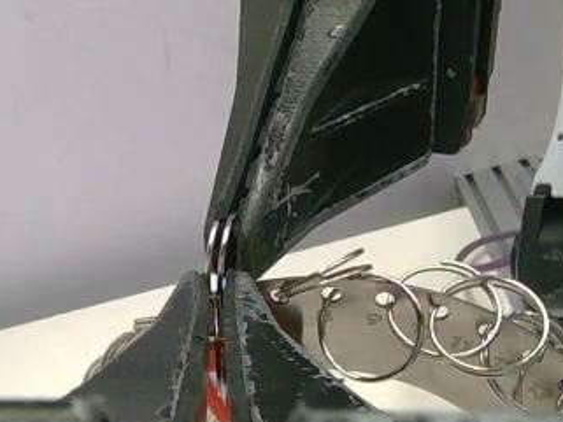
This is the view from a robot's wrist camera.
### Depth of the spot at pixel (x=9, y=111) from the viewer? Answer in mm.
around 727mm

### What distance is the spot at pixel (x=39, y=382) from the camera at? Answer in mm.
around 710mm

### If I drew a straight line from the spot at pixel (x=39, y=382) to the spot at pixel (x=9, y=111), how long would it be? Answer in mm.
around 295mm

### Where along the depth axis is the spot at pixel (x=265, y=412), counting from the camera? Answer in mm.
around 76mm

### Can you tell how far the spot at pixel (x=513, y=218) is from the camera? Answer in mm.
around 697mm

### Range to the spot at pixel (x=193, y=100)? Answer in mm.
around 721mm

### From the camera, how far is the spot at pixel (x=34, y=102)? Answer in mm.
around 722mm

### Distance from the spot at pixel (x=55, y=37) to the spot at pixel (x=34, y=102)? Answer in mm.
around 80mm

